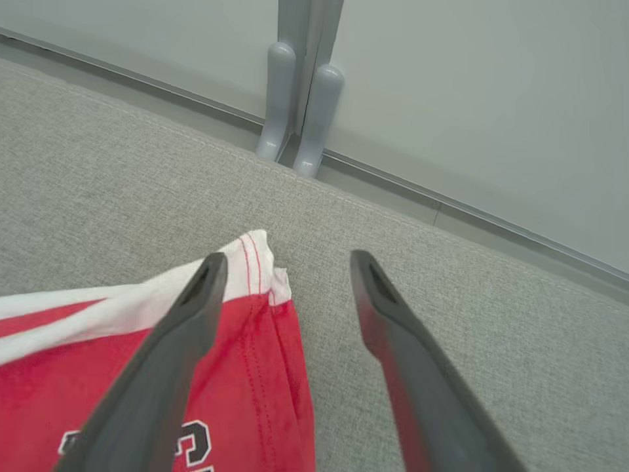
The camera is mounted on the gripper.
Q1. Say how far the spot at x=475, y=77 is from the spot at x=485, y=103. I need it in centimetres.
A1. ~3.8 centimetres.

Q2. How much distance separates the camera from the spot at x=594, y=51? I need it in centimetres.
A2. ~30.6 centimetres.

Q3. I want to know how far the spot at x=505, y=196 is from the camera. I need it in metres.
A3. ~0.507 metres.

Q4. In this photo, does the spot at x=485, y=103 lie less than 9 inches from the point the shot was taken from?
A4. No.

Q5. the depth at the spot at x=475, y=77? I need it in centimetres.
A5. ~36.3 centimetres.

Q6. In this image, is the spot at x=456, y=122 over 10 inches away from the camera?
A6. Yes.

